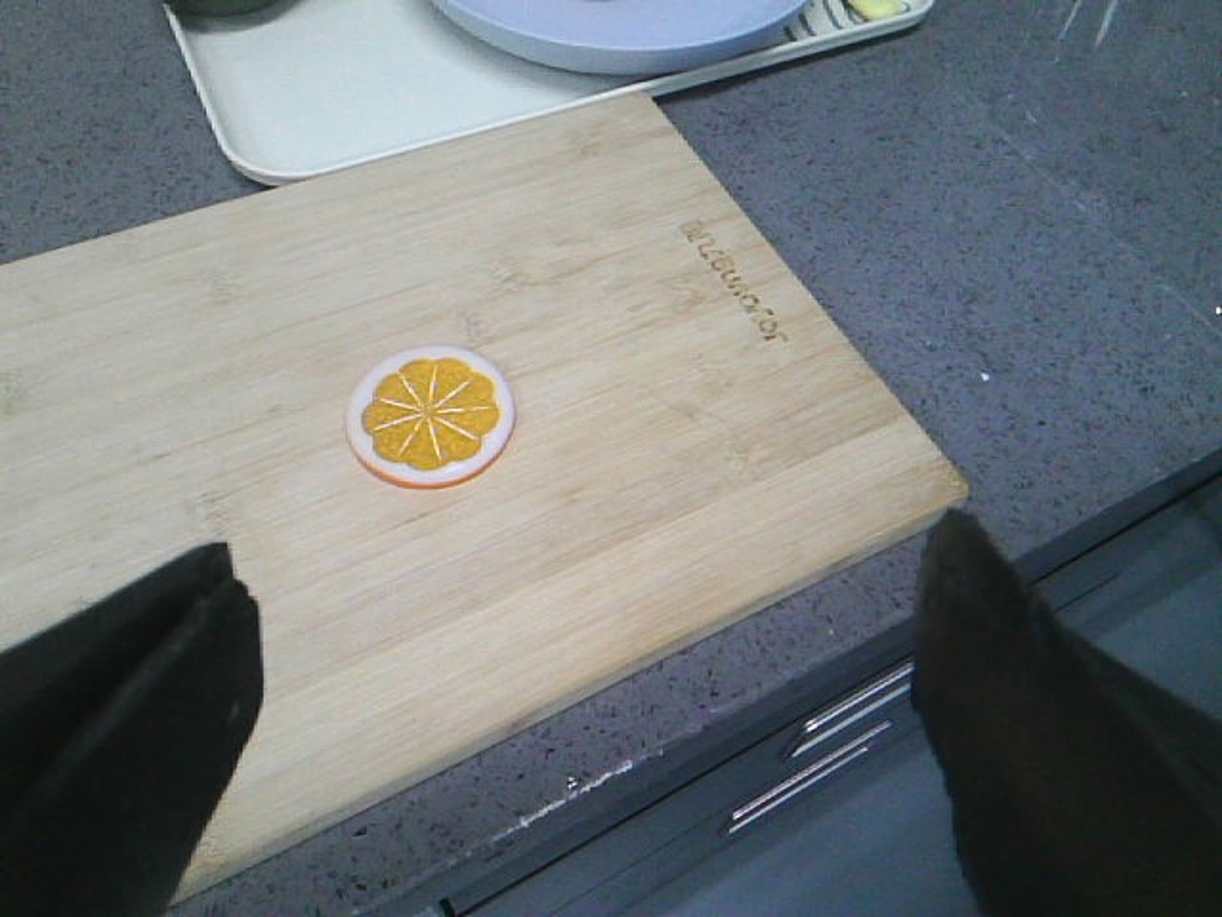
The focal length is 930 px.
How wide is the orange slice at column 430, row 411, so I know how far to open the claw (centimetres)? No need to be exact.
About 6 cm.

